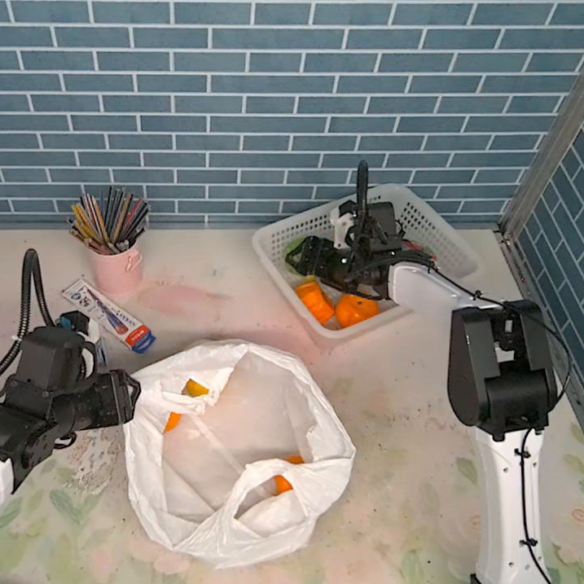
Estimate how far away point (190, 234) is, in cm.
123.0
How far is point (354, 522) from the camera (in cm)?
86.0
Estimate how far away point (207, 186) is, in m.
1.191
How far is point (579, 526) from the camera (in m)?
0.862
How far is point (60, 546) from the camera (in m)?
0.841
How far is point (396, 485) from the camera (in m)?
0.899
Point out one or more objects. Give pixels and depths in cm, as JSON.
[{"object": "coloured pencils bunch", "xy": [112, 220], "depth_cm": 107.2}]
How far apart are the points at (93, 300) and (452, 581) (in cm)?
71.4
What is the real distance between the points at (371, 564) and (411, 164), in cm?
71.2
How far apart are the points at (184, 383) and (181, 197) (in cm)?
47.1
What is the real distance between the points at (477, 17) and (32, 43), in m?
0.705
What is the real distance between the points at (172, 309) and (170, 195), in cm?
25.2
